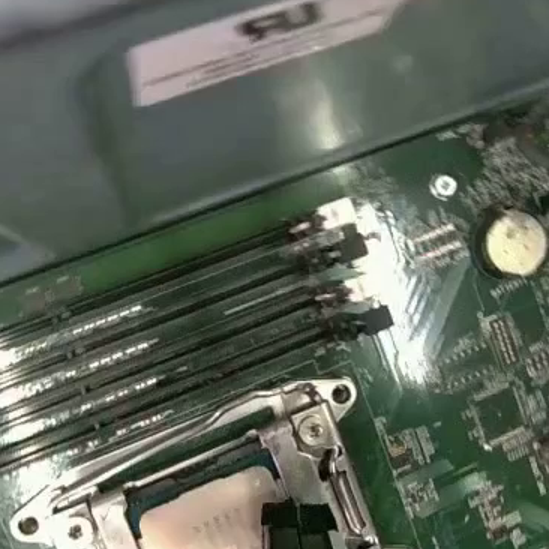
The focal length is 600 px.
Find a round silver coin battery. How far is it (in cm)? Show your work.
Position in the image: (513, 242)
Opposite edges: (515, 210), (515, 273)
Size in pixels = 273 − 210 = 63 px
Physical size ≈ 1.9 cm
Depth = focal length × physical size / size in pixels = 600 × 1.9 / 63 = 18.1 cm
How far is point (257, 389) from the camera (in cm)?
17.2
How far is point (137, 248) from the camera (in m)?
0.17
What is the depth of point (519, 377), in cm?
18.7
